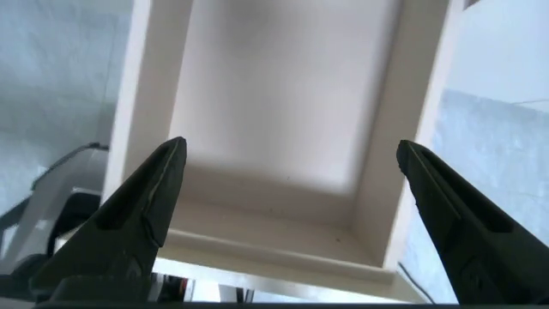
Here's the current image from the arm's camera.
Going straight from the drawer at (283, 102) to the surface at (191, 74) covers 15.1 cm.
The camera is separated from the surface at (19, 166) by 81.2 cm.
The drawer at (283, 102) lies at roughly 45.4 cm from the camera.
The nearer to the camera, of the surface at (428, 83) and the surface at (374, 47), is the surface at (428, 83).
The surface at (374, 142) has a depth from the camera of 44.2 cm.
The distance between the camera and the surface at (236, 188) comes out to 45.7 cm.
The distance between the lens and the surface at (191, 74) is 43.7 cm.
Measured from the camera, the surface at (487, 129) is 83.7 cm away.
